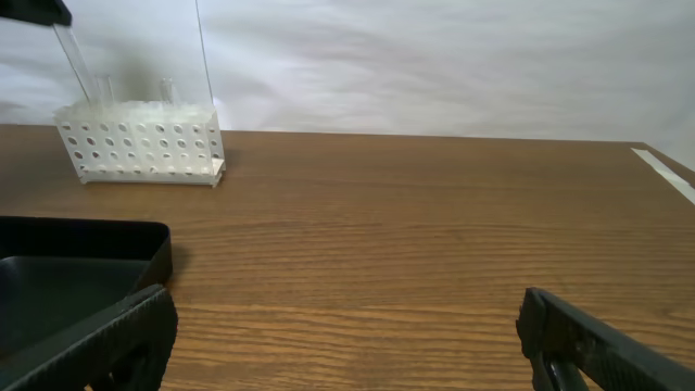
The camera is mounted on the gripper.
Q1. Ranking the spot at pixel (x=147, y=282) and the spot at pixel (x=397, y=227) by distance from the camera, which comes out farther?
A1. The spot at pixel (x=397, y=227).

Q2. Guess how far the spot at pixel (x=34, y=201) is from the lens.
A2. About 42.6 cm.

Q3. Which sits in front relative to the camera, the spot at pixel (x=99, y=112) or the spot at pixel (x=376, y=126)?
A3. The spot at pixel (x=99, y=112).

